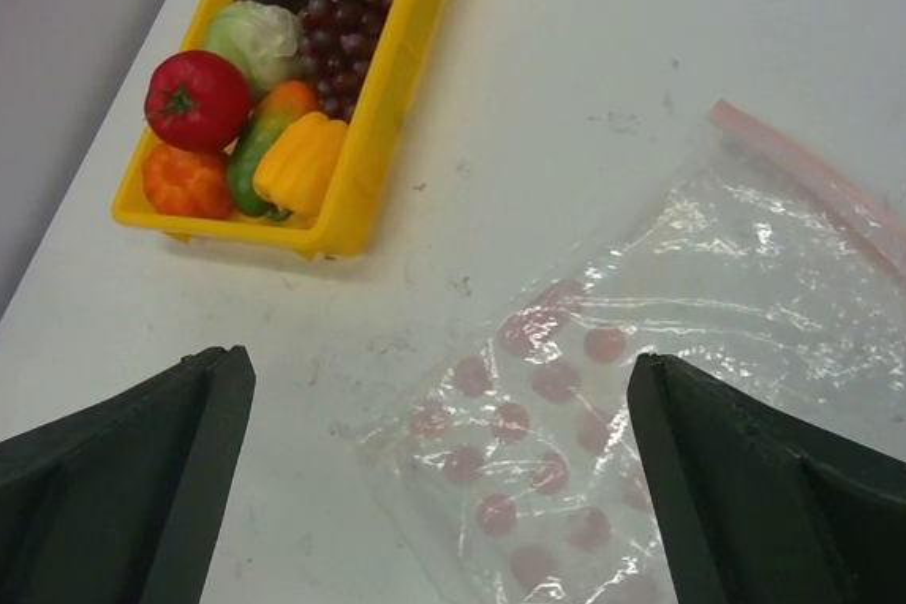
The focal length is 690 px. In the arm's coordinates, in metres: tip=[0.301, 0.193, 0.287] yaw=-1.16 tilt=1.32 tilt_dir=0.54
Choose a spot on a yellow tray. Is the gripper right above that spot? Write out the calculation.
Yellow tray: at (337, 234)
Spot straight below the gripper: (667, 494)
Offset right in the image: about -0.204 m
Offset up in the image: about 0.186 m
Image right, in the arm's axes = (cos(yaw), sin(yaw)) = (cos(-1.16), sin(-1.16)) = (0.399, -0.917)
Image up, in the arm's axes = (-sin(yaw), cos(yaw)) = (0.917, 0.399)
Move = offset right * image right + offset up * image up = -0.204 * (0.399, -0.917) + 0.186 * (0.917, 0.399) = (0.089, 0.261) m
New position = tip + move = (0.301, 0.193) + (0.089, 0.261) = (0.390, 0.454) m
Length of the move = sqrt(0.089^2 + 0.261^2) = 0.276 m
Lined up (within 0.02 m)? 0.276 >= 0.02, so no
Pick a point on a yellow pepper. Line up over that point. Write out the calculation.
Yellow pepper: at (291, 179)
Spot straight below the gripper: (667, 494)
Offset right in the image: about -0.231 m
Offset up in the image: about 0.226 m
Image right, in the arm's axes = (cos(yaw), sin(yaw)) = (cos(-1.16), sin(-1.16)) = (0.399, -0.917)
Image up, in the arm's axes = (-sin(yaw), cos(yaw)) = (0.917, 0.399)
Move = offset right * image right + offset up * image up = -0.231 * (0.399, -0.917) + 0.226 * (0.917, 0.399) = (0.115, 0.302) m
New position = tip + move = (0.301, 0.193) + (0.115, 0.302) = (0.416, 0.495) m
Length of the move = sqrt(0.115^2 + 0.302^2) = 0.323 m
Lined up already (within 0.02 m)? 0.323 >= 0.02, so no
